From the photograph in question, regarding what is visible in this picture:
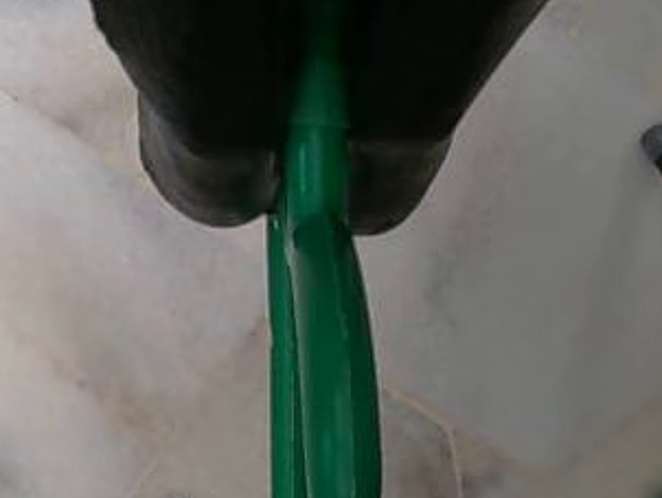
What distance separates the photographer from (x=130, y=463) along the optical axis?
62.5 centimetres

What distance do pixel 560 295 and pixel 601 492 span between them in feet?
0.507

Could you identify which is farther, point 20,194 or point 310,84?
point 20,194

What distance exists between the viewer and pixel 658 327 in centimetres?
66.6

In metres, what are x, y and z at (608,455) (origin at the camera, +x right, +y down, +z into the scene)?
(0.206, 0.155, 0.668)

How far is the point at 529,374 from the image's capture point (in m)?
0.656

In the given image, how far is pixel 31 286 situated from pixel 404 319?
10.61 inches

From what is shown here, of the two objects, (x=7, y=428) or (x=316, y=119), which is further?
(x=7, y=428)

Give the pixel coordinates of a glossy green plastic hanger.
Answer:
(323,417)

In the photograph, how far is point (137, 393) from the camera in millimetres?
622

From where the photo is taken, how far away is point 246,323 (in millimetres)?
626

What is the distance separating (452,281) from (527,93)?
0.142 m

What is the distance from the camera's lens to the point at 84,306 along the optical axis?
614mm

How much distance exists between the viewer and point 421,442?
25.62 inches

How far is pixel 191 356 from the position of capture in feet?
2.047

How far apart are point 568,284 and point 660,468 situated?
6.28 inches

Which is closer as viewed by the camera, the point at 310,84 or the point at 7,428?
the point at 310,84

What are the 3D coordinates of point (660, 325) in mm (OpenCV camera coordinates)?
(241, 57, 666)
